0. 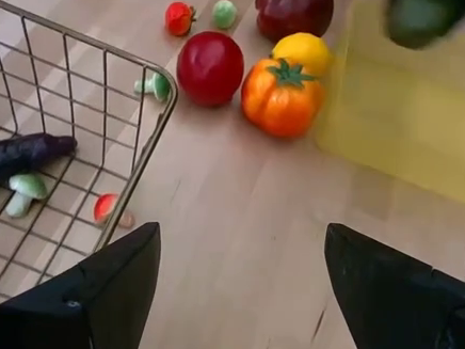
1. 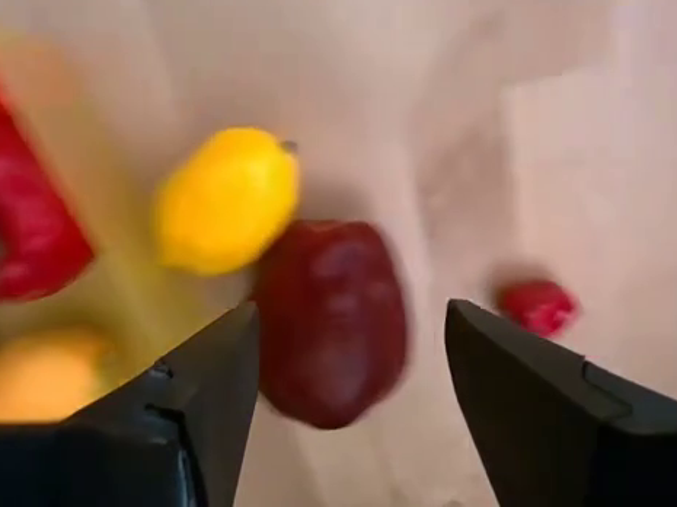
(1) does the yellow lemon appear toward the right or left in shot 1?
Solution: left
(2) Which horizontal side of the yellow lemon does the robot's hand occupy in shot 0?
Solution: left
